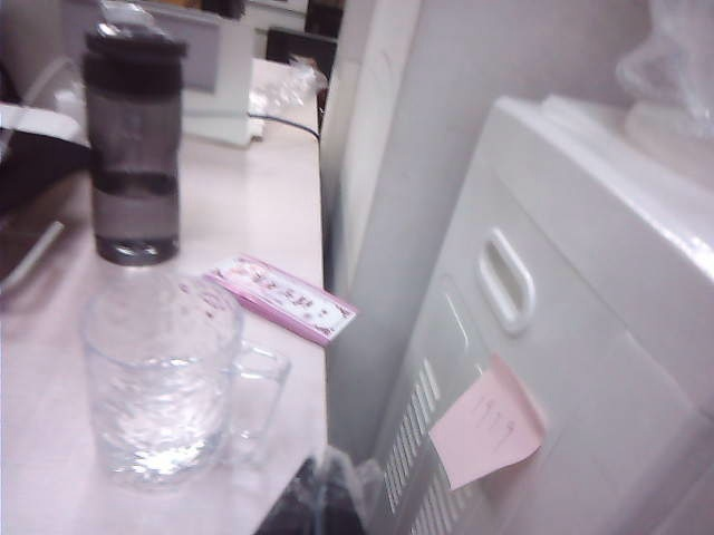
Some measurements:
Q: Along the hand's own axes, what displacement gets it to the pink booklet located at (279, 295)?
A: 7.0 centimeters to the left; 15.5 centimeters down; 30.9 centimeters forward
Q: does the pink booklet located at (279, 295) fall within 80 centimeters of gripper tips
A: yep
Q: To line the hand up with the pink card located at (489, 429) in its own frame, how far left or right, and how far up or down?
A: 8.2 centimeters to the right; 15.6 centimeters down
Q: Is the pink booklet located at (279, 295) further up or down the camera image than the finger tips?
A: up
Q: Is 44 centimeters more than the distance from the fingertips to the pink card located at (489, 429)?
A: yep
